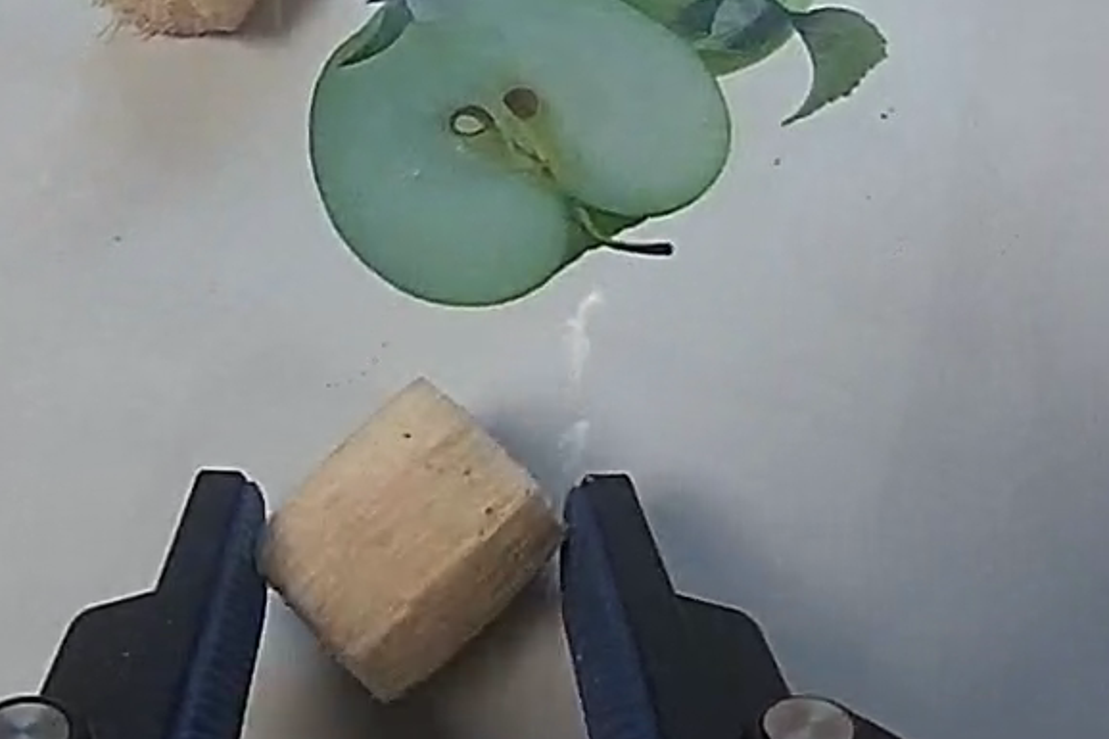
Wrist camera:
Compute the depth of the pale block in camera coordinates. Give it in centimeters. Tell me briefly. 11.4 centimetres.
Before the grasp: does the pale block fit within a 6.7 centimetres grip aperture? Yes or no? Yes
